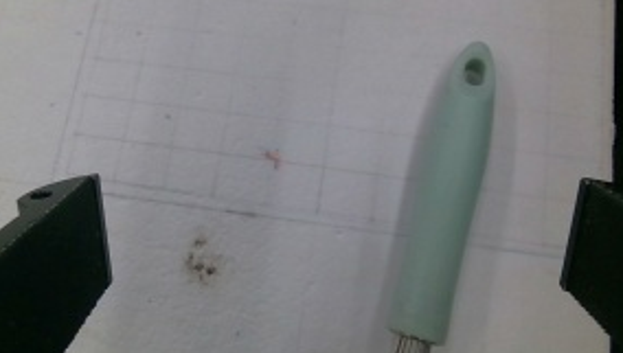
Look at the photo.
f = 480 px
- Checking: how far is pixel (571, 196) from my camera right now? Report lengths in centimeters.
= 20.5
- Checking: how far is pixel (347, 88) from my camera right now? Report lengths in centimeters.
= 21.8
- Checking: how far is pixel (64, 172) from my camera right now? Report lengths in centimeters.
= 21.3
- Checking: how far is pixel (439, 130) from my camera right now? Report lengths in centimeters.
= 20.0
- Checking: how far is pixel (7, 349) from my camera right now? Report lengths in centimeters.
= 6.5
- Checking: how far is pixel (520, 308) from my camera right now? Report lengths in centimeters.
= 19.5
